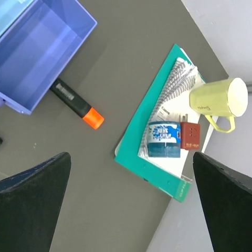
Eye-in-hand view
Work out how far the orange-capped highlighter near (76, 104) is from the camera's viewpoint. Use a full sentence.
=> The z-distance from the camera to the orange-capped highlighter near (76, 104) is 35.5 centimeters.
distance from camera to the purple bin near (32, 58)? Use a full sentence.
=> From the lens, the purple bin near (32, 58) is about 32.6 centimeters away.
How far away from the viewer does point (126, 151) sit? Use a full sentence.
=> From the look of it, point (126, 151) is 41.8 centimeters from the camera.
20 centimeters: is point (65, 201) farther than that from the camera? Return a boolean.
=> true
